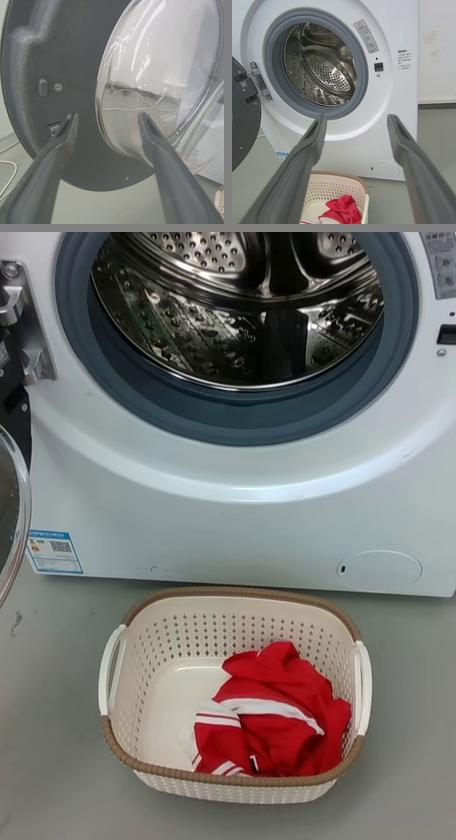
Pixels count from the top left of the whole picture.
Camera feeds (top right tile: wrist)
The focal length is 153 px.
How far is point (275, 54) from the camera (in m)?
0.49
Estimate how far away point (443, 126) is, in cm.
88.2
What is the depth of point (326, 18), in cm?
38.0
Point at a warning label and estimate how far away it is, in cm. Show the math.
Position in the image: (366, 36)
Edge pixels: (358, 21), (375, 51)
Apparent size = sqrt((375 - 358)^2 + (51 - 21)^2) = 34 px
True size: about 8.2 cm
Depth = focal length * true size / apparent size = 153 * 8.2 / 34 = 36.9 cm
